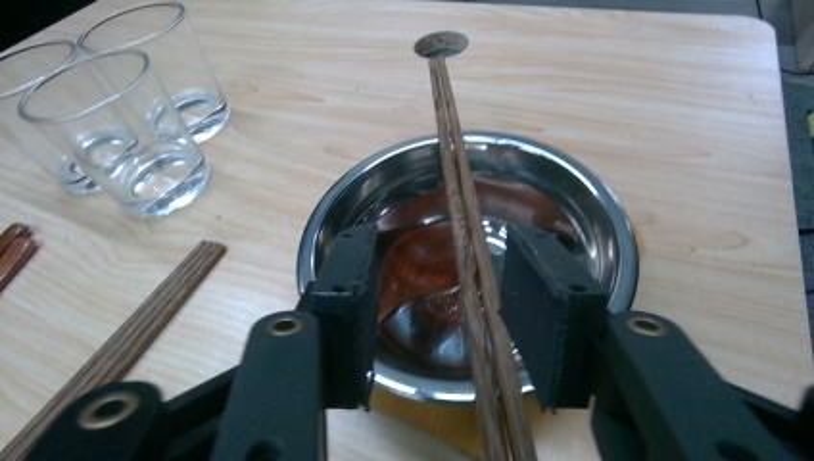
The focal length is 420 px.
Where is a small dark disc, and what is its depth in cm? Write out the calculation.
Position in the image: (442, 43)
Edges: (413, 47), (467, 42)
Size in the image = √((467 − 413)² + (47 − 42)²) = 54 px
Physical size ≈ 4.8 cm
Depth = focal length × physical size / size in the image = 420 × 4.8 / 54 = 37.3 cm
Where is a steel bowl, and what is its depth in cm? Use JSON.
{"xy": [576, 193], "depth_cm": 18.6}
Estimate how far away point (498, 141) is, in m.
0.206
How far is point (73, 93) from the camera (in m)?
0.263
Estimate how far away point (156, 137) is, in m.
0.252
